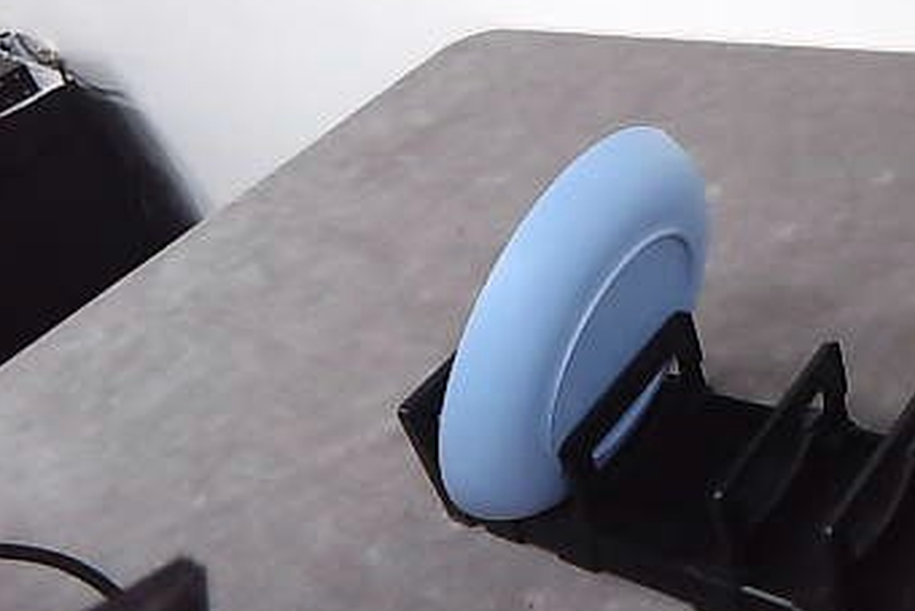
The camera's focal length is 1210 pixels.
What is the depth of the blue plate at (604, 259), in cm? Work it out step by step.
Real span ≈ 18.4 cm
Edges: (449, 496), (682, 154)
Apparent span = √((682 − 449)² + (496 − 154)²) = 414 px
Depth = focal length × real span ÷ apparent span = 1210 × 18.4 ÷ 414 = 53.8 cm
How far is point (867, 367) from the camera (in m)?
0.642
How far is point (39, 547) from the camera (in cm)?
72.7
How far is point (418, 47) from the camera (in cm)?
126.1
